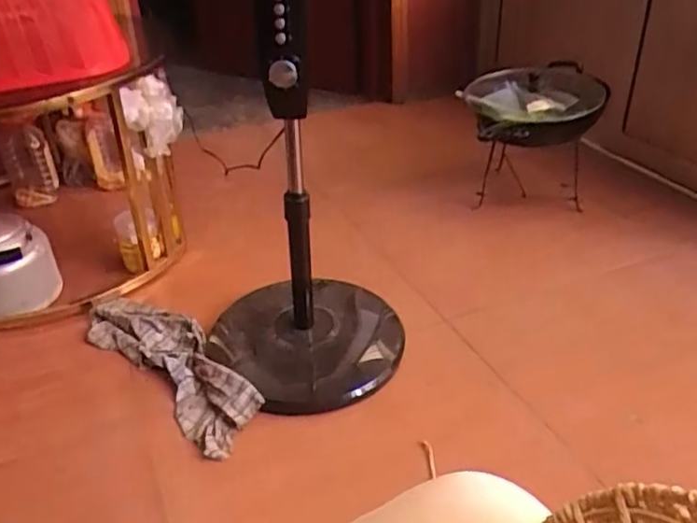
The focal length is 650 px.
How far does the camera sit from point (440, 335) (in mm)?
1269

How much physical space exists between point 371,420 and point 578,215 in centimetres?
78.7

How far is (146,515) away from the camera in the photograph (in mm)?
941

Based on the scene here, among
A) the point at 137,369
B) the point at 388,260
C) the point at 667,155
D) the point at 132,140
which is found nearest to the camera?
the point at 137,369

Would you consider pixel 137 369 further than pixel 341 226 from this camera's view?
No

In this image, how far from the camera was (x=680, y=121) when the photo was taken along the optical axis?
1652mm

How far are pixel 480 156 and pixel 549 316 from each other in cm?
67.2

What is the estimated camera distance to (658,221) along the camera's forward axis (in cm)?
156.0

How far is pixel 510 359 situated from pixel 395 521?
3.117 feet

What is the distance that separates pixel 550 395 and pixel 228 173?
877 mm

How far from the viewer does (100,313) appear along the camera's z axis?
4.269 ft

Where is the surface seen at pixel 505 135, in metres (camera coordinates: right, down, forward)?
(0.370, -0.297, 1.563)

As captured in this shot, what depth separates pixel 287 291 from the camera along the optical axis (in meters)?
1.320

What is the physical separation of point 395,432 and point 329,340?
0.711 feet

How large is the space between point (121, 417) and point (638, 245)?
44.32 inches

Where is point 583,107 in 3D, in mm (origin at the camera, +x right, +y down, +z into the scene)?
(580, -379, 1639)

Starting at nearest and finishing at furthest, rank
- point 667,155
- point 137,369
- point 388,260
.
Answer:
point 137,369
point 388,260
point 667,155

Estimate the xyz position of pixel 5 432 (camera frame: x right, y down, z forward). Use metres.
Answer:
(-0.583, 0.291, 1.079)

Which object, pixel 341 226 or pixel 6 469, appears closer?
pixel 6 469

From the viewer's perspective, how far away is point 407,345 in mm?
1242

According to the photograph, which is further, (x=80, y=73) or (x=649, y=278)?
(x=649, y=278)

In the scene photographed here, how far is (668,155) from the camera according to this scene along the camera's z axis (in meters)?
1.693

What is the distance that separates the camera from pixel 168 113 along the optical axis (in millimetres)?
1248
